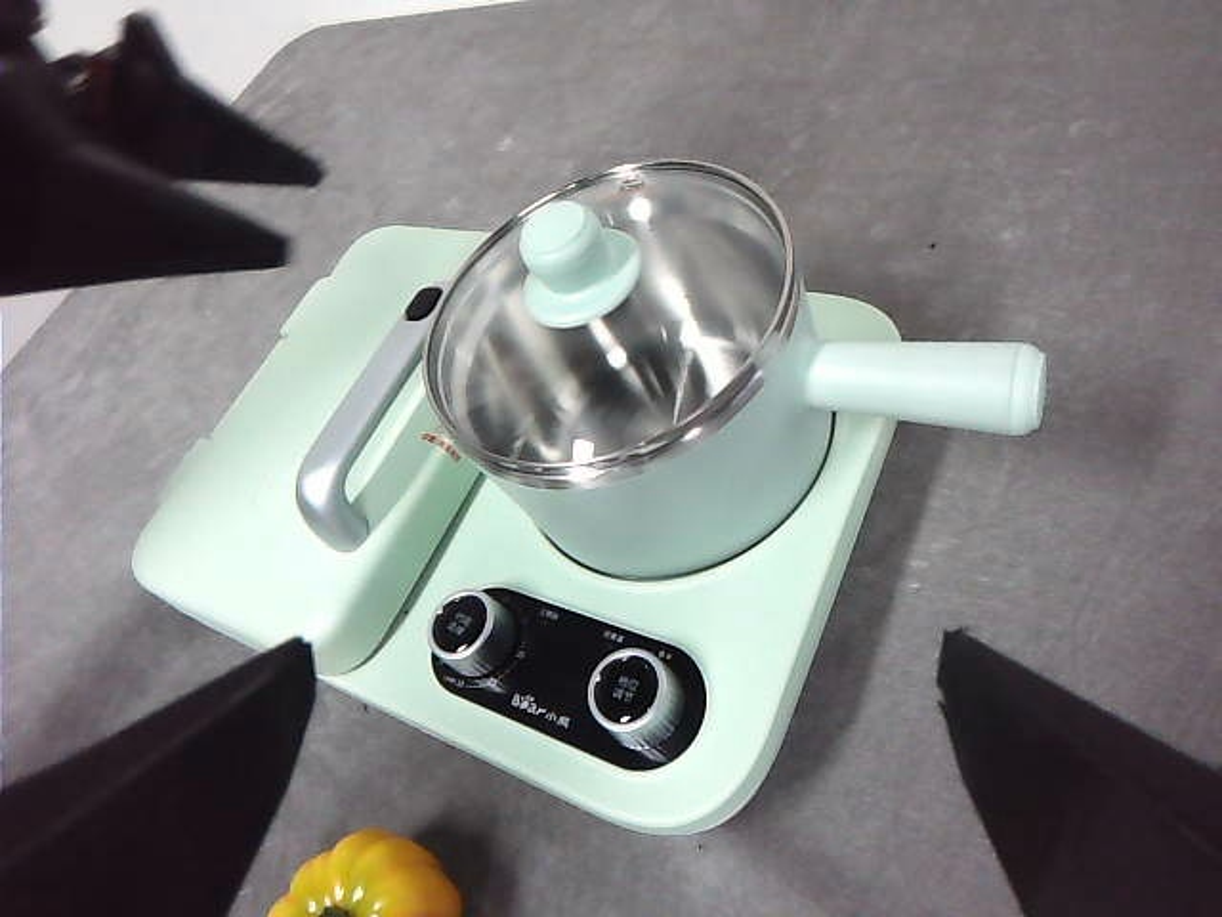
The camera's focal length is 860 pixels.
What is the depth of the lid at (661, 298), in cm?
33.9
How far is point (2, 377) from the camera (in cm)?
81.8
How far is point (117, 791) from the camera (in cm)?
8.2
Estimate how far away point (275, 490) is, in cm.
44.4
